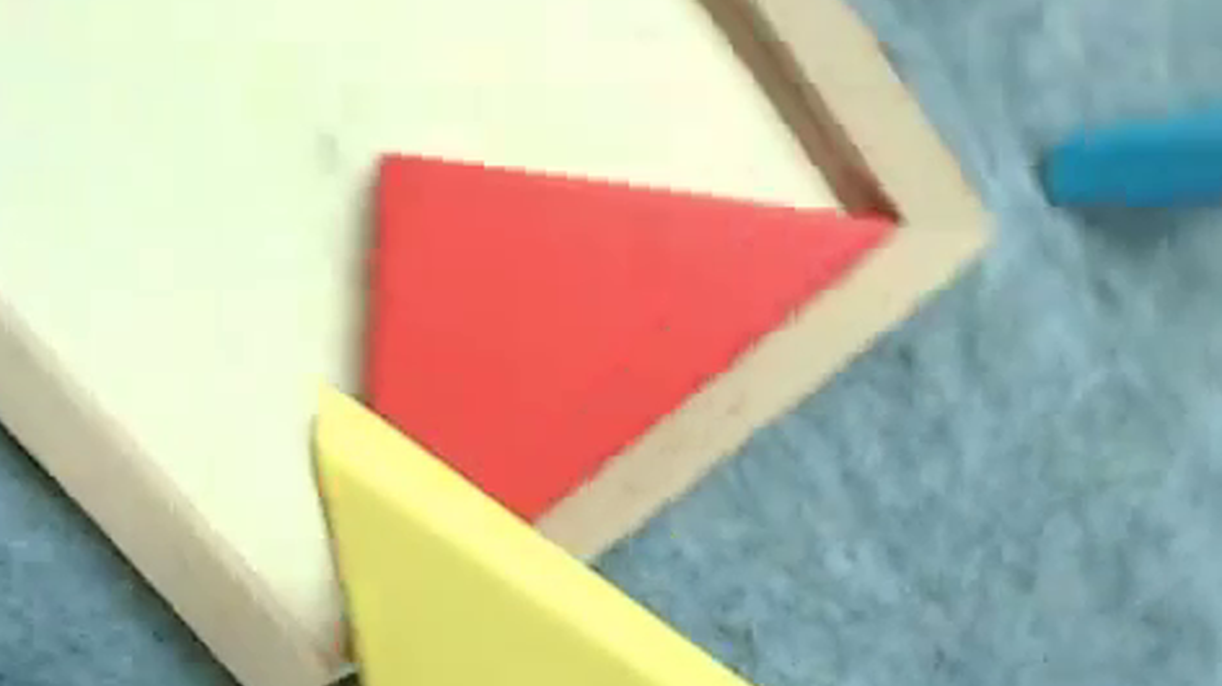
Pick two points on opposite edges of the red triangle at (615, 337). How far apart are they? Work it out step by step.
Physical size ≈ 3.7 cm
Edge pixels: (599, 470), (635, 187)
Apparent size = √((635 - 599)² + (470 - 187)²) = 285 px
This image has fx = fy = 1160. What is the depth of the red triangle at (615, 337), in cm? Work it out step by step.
Depth = focal length × physical size / apparent size = 1160 × 3.7 / 285 = 15.1 cm
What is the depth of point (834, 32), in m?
0.15
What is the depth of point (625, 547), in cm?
17.0
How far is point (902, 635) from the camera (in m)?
0.17
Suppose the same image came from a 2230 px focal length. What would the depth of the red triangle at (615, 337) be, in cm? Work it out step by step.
Depth = focal length × physical size / apparent size = 2230 × 3.7 / 285 = 29.0 cm
